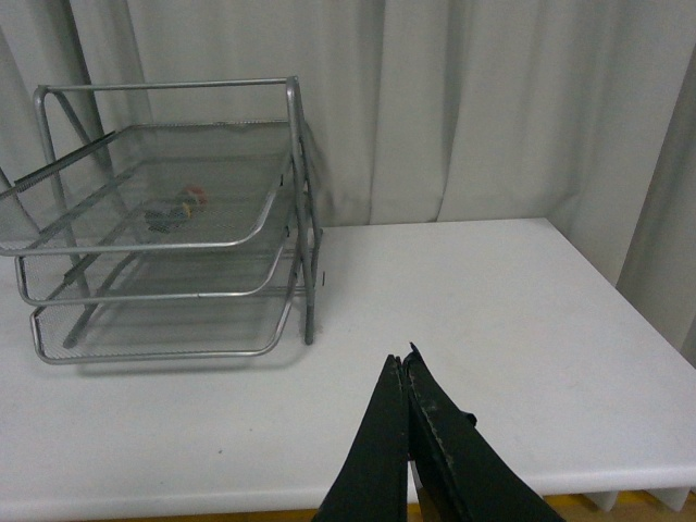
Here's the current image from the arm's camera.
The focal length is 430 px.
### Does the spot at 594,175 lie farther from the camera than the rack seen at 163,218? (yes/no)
yes

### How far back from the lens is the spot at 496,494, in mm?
60 millimetres

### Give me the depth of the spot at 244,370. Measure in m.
0.469 metres

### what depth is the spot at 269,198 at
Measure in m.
0.393 metres

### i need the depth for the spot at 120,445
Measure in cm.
39.2 centimetres

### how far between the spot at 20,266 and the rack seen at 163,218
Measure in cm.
13.9 centimetres

